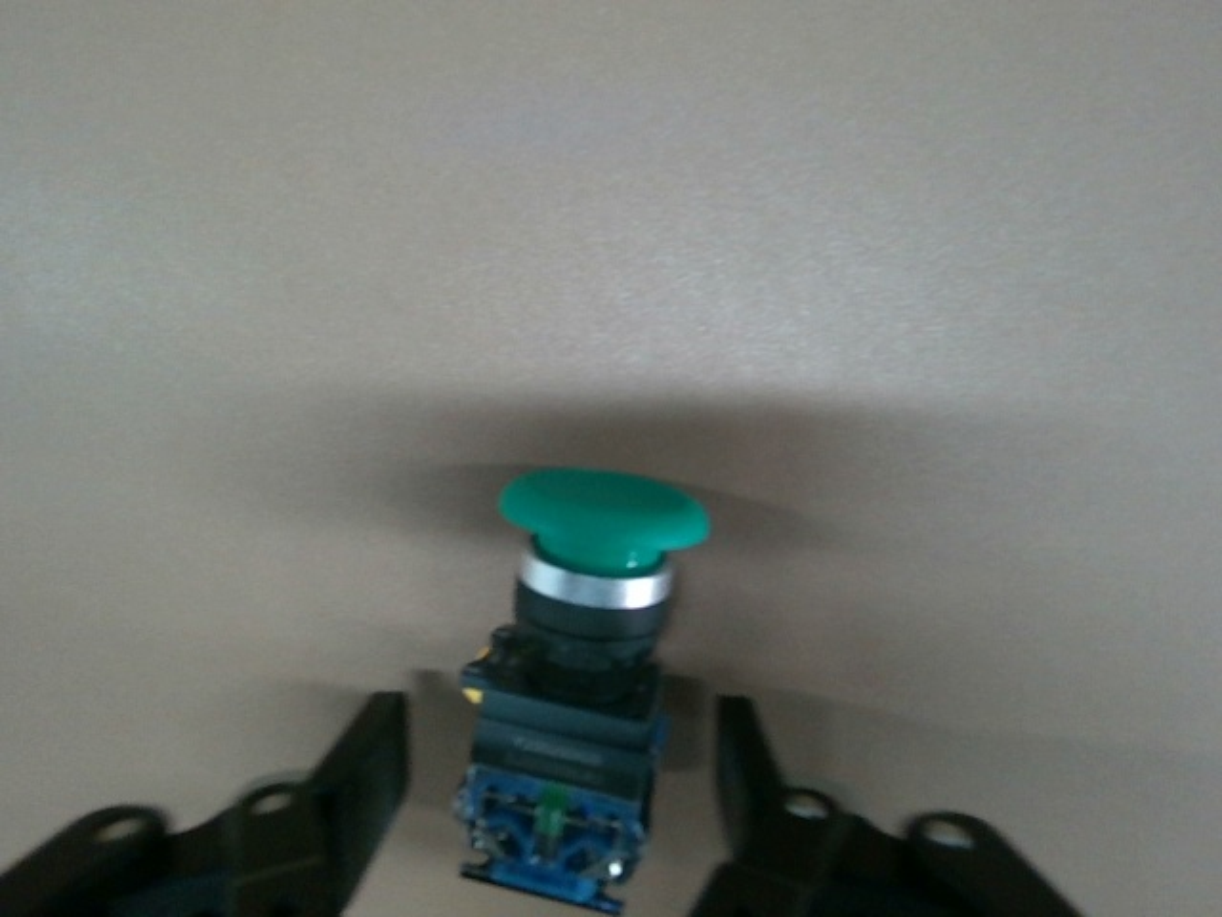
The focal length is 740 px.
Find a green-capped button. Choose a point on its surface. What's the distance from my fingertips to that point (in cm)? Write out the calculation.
Where the fingertips would meet: pixel (567, 730), depth ≈ 16.4 cm
Green-capped button: pixel (604, 524), depth ≈ 13.0 cm
Ahead = object depth - fingertip depth = 13.0 - 16.4 = -3.4 cm
Right of the fingertips ≈ 0.9 cm
Down from the fingertips ≈ -4.9 cm
Straight-line distance = √(ahead² + right² + down²) = √((-3.4)² + 0.9² + (-4.9)²) = 6.0 cm
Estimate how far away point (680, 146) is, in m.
0.146
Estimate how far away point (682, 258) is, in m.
0.148
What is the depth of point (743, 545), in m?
0.153
